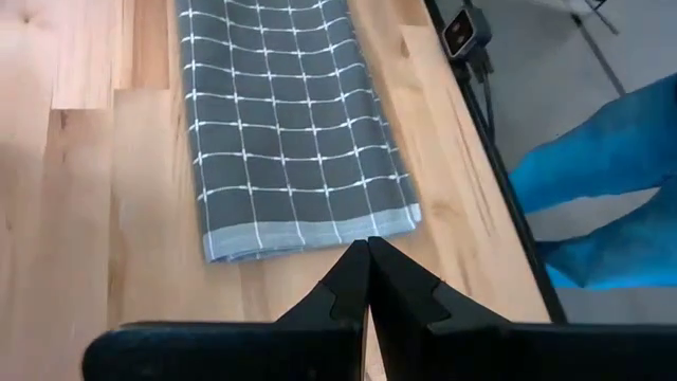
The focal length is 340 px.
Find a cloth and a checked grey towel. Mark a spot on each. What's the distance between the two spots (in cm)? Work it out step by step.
Cloth: at (611, 158), depth ≈ 85.0 cm
Checked grey towel: at (304, 183), depth ≈ 30.5 cm
Gap in the image plane ≈ 71.7 cm
Depth gap = 85.0 - 30.5 = 54.5 cm
Total distance = √(gap in the image plane² + depth gap²) = √(71.7² + 54.5²) = 90.1 cm
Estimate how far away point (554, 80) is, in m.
1.799
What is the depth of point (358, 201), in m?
0.311
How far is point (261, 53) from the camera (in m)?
0.348
